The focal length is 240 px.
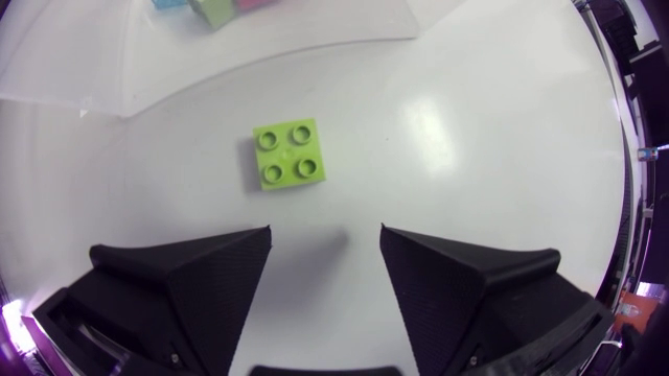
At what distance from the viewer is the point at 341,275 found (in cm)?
13.0

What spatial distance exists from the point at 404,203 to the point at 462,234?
0.054 meters

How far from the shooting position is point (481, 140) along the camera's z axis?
0.144 meters

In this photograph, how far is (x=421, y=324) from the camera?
2.38 inches

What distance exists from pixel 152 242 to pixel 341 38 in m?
0.181

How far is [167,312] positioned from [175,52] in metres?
0.157

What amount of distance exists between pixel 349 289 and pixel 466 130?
0.432 ft

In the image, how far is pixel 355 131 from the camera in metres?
0.134

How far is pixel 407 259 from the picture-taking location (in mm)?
74

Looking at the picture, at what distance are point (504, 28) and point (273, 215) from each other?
0.271 meters

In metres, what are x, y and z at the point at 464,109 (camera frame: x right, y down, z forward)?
(0.099, -0.043, 0.143)

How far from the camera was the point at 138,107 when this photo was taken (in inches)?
4.74

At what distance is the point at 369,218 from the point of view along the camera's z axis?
13.3 cm

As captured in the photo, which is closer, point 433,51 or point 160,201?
point 160,201

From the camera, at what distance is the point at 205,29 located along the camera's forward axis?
12.7cm

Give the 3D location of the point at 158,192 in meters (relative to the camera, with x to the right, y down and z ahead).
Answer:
(-0.103, 0.014, 0.121)

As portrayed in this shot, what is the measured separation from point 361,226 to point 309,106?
75mm

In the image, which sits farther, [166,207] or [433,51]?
[433,51]

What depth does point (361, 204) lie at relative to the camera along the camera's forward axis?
13.3 centimetres

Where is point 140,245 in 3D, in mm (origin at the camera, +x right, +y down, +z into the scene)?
(-123, 51, 118)
